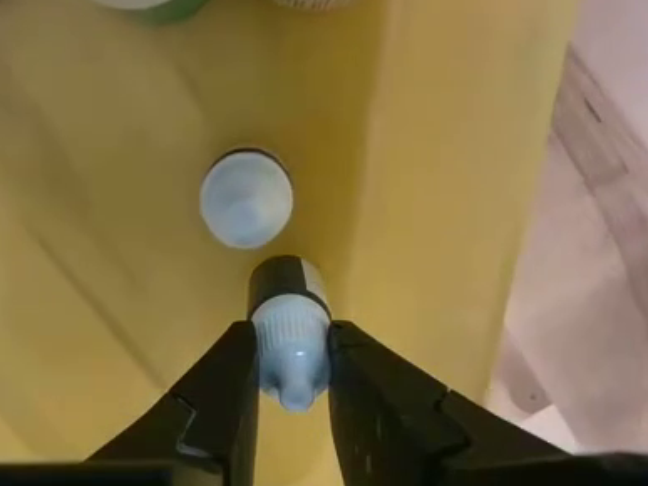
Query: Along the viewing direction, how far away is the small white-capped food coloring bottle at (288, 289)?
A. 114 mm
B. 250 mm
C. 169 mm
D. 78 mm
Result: A. 114 mm
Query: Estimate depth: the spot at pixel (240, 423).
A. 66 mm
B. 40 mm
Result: A. 66 mm
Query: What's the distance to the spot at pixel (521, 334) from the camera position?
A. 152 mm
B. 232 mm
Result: A. 152 mm
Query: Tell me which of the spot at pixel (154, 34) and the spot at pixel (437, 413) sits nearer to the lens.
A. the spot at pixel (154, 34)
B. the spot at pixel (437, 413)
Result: B. the spot at pixel (437, 413)
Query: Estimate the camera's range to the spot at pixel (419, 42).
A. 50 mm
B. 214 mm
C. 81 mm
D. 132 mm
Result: D. 132 mm
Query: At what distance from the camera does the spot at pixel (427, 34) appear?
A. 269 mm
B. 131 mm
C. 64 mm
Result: B. 131 mm
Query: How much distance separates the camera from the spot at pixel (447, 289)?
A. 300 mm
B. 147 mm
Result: B. 147 mm
